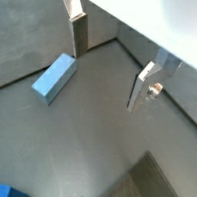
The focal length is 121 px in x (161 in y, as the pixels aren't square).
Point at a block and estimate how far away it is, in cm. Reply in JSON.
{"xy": [55, 78], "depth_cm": 25.8}
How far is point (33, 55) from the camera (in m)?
0.291
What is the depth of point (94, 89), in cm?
27.6
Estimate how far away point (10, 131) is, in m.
0.227
